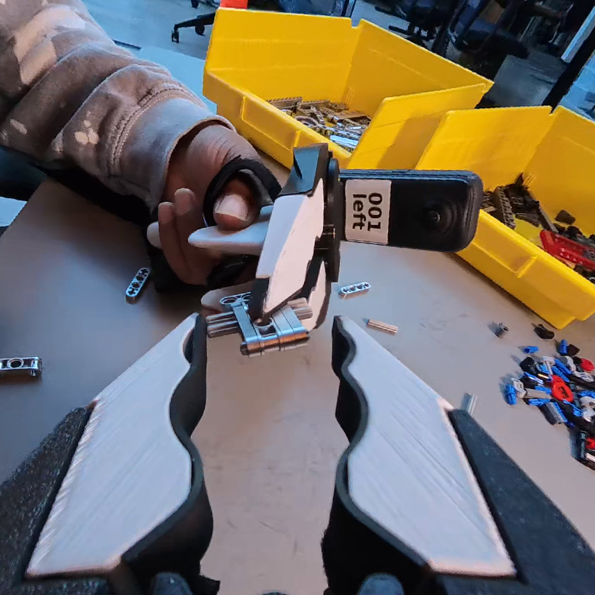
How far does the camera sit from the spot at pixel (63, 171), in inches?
13.4 inches
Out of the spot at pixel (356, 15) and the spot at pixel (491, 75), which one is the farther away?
the spot at pixel (356, 15)
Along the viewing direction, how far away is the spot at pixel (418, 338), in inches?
12.7 inches
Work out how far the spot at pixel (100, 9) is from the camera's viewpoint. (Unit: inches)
119.8 inches
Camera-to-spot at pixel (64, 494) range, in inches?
2.6 inches
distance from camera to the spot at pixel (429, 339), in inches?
12.8 inches
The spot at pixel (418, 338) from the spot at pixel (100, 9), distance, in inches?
142.5 inches
